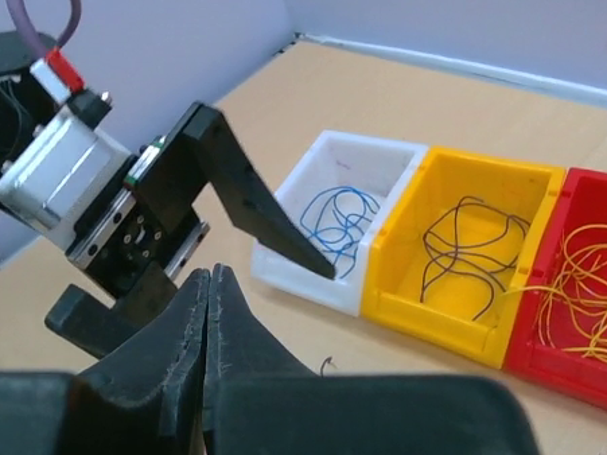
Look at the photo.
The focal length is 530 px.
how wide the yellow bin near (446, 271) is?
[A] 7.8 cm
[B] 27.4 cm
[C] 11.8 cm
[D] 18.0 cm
C
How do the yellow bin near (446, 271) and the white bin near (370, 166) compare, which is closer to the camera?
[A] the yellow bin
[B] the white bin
A
